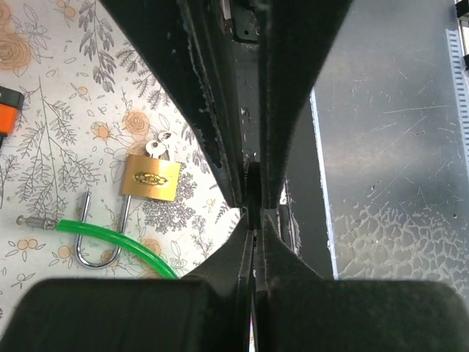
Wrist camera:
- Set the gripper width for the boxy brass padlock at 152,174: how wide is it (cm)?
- Around 5.7 cm
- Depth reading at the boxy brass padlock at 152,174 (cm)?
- Around 34.9 cm
